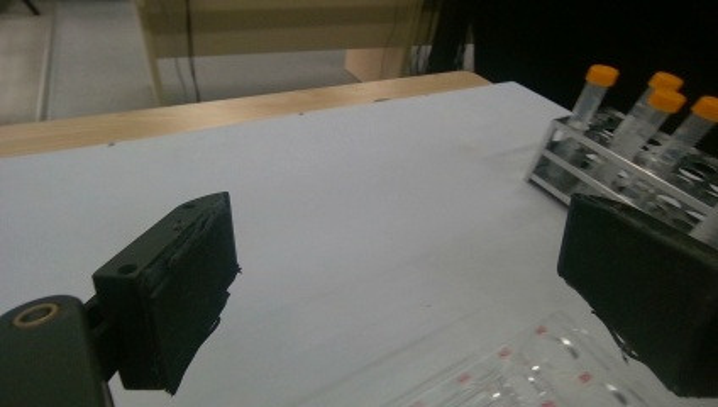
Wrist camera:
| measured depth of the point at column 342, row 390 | 20.7 centimeters |
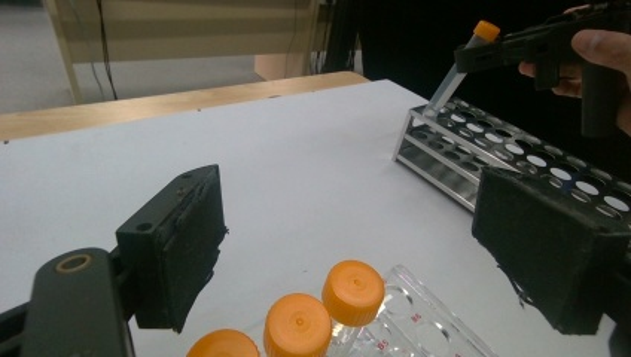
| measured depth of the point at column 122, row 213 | 27.5 centimeters |
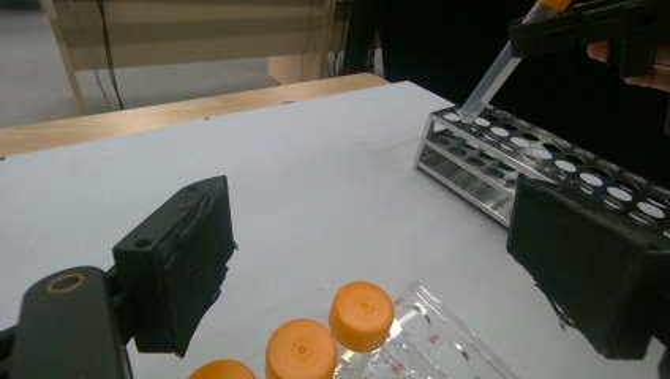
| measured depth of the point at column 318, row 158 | 40.4 centimeters |
